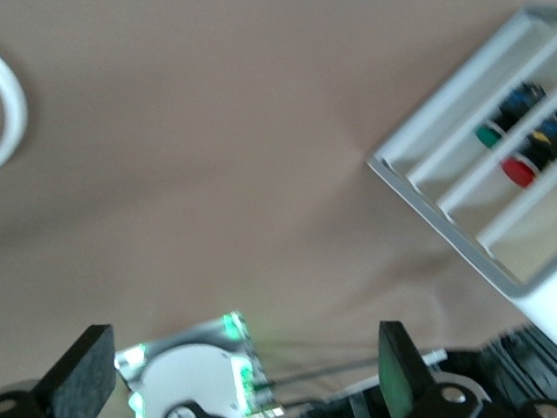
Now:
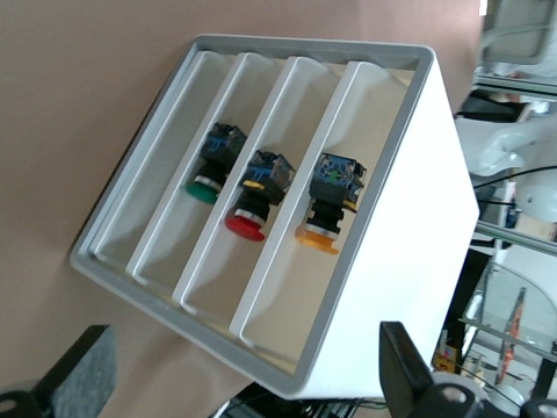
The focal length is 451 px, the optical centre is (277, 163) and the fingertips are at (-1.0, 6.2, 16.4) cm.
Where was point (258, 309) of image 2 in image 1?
[508, 236]
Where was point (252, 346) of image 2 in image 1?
[493, 258]
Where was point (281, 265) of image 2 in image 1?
[543, 212]
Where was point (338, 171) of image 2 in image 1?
out of view
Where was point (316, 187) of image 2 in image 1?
out of view
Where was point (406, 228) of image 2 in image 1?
out of view
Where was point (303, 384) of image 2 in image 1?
[525, 296]
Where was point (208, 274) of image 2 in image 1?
[472, 200]
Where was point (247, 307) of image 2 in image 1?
[498, 228]
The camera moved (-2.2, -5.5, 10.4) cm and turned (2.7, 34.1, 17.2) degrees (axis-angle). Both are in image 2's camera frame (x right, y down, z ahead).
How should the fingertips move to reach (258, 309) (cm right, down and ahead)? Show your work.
Match in image 1: (508, 236)
Lens distortion: small
Without the rotation = (508, 236) rotated by (-2.7, -34.1, -17.2) degrees = (239, 223)
Shift in y = 223 - 309 = -86 px
Pixels from centre = 223 - 163 = 60 px
Depth = (focal length × move down - pixels from centre × move ahead) / shift = (451 × (-5.5) - 60 × 10.4) / (-86) = (-2480.5 - 624) / (-86) = -3104.5 / (-86) = 36.1 cm
Right of the camera = (x - centre x) × depth / focal length = (258 - 277) × 36.1 / 451 = -1.5 cm
Down from the camera = (y - centre y) × depth / focal length = (309 - 163) × 36.1 / 451 = 11.7 cm
Offset = (right, down, depth) - fingertips = (-1.5, 11.7, 36.1) - (-1.0, 6.2, 16.4) = (-0.5, 5.5, 19.7) cm
If I closed now, would that point be between the fingertips? no
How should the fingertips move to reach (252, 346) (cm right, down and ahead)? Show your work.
Match in image 1: (493, 258)
Lens distortion: small
Without the rotation = (493, 258) rotated by (-2.7, -34.1, -17.2) degrees = (233, 246)
Shift in y = 246 - 346 = -100 px
Pixels from centre = 246 - 163 = 83 px
Depth = (focal length × move down - pixels from centre × move ahead) / shift = (451 × (-5.5) - 83 × 10.4) / (-100) = (-2480.5 - 863.2) / (-100) = -3343.7 / (-100) = 33.4 cm
Right of the camera ≈ -1.9 cm
Down from the camera ≈ 13.7 cm
Offset = (right, down, depth) - fingertips = (-1.9, 13.7, 33.4) - (-1.0, 6.2, 16.4) = (-0.9, 7.5, 17.0) cm
If I closed now, would that point be between the fingertips? no
